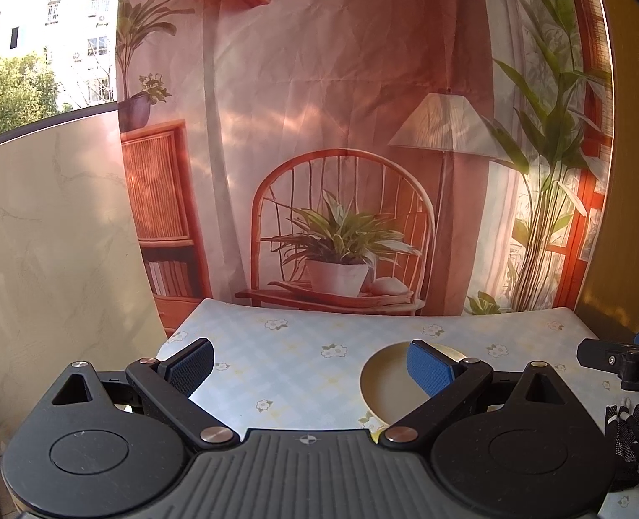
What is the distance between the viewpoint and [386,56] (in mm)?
504

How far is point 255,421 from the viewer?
1.288 feet

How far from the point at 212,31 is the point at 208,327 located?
24.53 inches

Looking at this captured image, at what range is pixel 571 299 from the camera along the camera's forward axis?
26.58 inches

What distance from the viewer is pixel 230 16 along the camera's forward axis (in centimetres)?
48.5

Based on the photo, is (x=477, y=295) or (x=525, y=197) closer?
(x=525, y=197)

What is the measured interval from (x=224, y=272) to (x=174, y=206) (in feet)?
0.67

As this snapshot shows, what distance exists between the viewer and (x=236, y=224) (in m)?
0.69

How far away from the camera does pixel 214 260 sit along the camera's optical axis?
735mm

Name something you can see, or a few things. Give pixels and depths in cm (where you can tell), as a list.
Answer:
- black glove [628, 433]
- plate [389, 387]: 44.1 cm
- marble-look panel [55, 257]: 69.1 cm

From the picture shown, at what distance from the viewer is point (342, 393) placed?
0.44 metres

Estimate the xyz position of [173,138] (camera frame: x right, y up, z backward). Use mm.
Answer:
(-321, 270, -605)

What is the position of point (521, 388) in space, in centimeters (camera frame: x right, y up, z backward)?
(5.8, -3.7, -7.1)

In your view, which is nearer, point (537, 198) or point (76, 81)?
point (537, 198)

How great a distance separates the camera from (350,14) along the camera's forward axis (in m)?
0.47

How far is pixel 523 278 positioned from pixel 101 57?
5469 millimetres

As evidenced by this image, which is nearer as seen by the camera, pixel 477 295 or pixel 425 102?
pixel 425 102

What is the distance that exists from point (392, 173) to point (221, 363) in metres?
0.48
